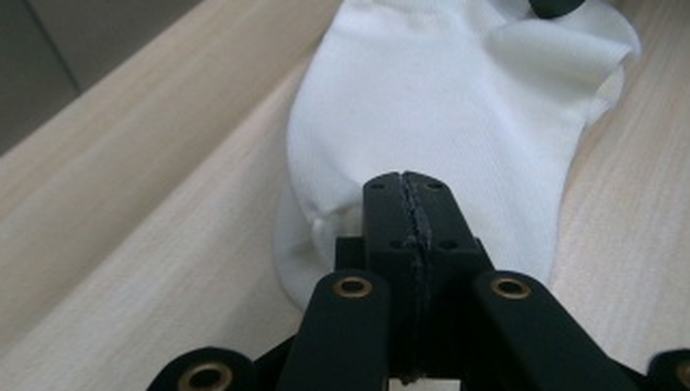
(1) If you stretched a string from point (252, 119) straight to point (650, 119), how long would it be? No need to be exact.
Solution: 14 centimeters.
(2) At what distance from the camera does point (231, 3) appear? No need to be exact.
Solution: 17 centimeters.
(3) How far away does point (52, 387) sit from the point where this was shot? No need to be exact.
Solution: 12 centimeters.
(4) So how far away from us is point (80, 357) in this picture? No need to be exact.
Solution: 12 centimeters.
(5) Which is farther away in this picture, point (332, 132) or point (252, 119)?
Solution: Point (252, 119).
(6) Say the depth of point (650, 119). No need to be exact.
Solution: 17 centimeters.
